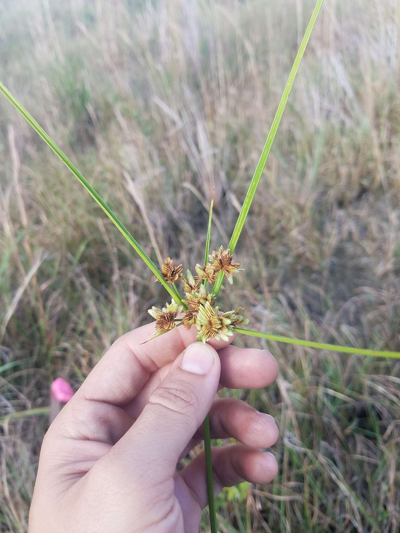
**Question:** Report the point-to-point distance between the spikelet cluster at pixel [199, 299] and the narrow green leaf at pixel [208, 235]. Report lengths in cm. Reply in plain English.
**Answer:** approx 3.1 centimetres

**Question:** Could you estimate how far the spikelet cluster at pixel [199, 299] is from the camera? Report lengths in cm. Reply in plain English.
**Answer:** It's 19.5 centimetres away.

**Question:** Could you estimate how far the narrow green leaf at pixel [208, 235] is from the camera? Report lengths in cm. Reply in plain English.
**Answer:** Estimated at 18.4 centimetres.

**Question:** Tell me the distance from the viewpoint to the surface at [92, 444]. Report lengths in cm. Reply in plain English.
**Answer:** That's 21.6 centimetres.

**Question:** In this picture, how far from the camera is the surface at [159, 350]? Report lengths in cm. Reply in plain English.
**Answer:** That's 27.1 centimetres.

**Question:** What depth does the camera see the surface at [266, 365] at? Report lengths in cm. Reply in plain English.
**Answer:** Maybe 25.9 centimetres.

